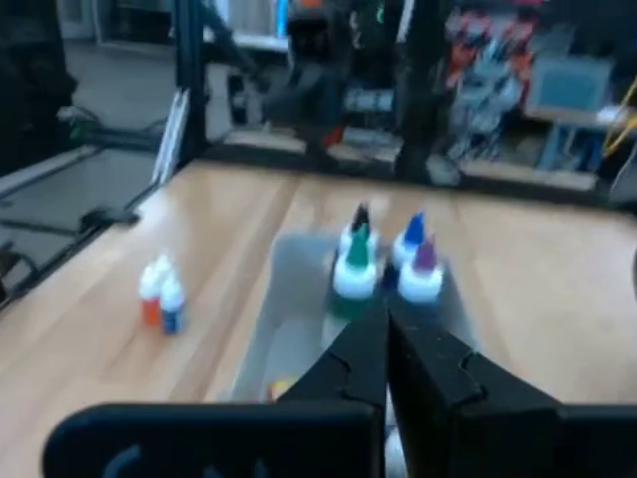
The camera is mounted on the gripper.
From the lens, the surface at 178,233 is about 50 centimetres away.
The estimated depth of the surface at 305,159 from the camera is 72 centimetres.
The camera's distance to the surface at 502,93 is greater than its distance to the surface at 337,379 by 203 centimetres.
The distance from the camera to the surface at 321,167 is 70 centimetres.
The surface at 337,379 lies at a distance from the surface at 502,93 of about 235 centimetres.
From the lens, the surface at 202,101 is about 68 centimetres away.
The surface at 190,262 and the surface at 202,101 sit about 34 centimetres from each other.
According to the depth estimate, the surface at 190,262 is 45 centimetres from the camera.
